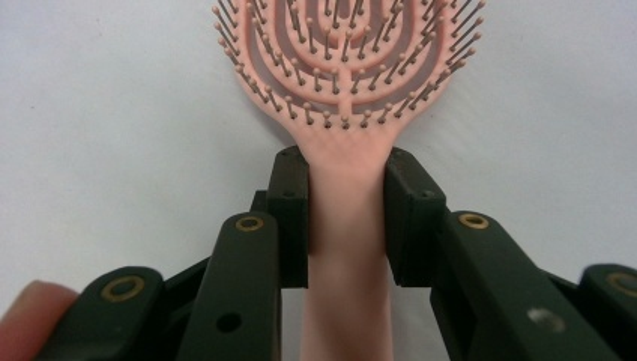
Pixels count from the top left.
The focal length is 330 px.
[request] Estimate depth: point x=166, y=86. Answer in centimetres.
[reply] The depth is 11.3 centimetres.
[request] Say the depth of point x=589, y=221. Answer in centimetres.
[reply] 10.8 centimetres or so.
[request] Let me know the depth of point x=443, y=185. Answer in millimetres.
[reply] Roughly 110 millimetres from the viewpoint.
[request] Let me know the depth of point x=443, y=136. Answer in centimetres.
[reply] Around 11.0 centimetres.
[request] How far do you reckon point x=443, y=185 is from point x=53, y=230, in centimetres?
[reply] Looks like 13.7 centimetres.
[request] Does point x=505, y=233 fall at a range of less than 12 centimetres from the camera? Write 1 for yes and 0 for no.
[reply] 1
